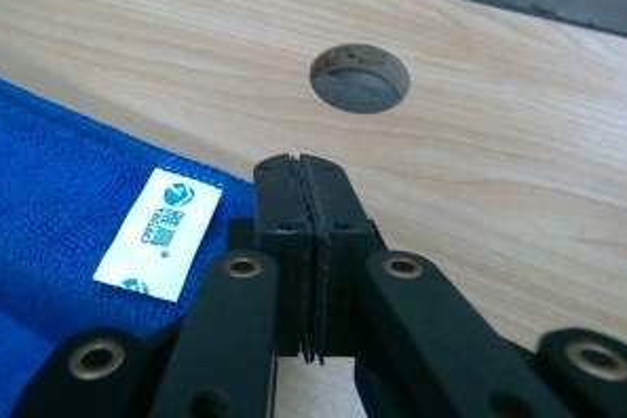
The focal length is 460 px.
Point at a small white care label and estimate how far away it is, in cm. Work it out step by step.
Pixel: (148, 258)
Opposite edges: (134, 289), (182, 176)
Span in pixels = sqrt((182 - 134)^2 + (289 - 176)^2) = 123 px
Physical span: about 4.8 cm
Distance = focal length * physical span / span in pixels = 460 * 4.8 / 123 = 18.0 cm
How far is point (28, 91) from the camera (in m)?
0.22
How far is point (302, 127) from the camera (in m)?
0.21
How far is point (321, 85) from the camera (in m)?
0.23
